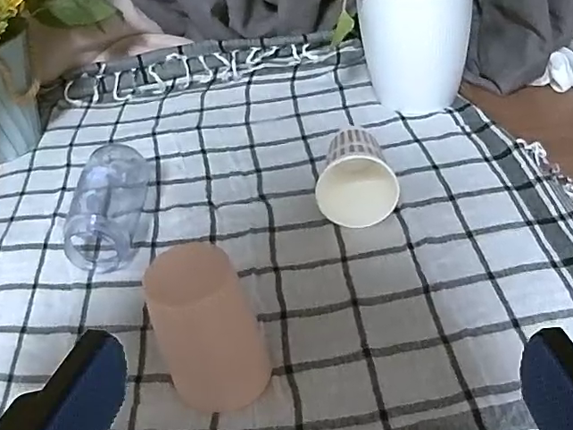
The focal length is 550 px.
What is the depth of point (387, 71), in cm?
64.4
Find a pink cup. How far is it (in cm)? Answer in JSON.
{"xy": [208, 327], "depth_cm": 32.0}
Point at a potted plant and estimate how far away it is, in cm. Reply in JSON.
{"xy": [413, 17], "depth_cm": 57.9}
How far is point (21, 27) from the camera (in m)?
0.615
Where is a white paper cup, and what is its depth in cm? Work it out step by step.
Position in the image: (356, 180)
Opposite edges: (315, 202), (386, 162)
Apparent span = √((386 − 315)² + (202 − 162)²) = 81 px
Physical span ≈ 7.3 cm
Depth = focal length × physical span / apparent span = 550 × 7.3 / 81 = 49.6 cm
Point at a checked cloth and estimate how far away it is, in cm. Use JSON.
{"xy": [404, 339], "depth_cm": 39.9}
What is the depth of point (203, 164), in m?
0.614
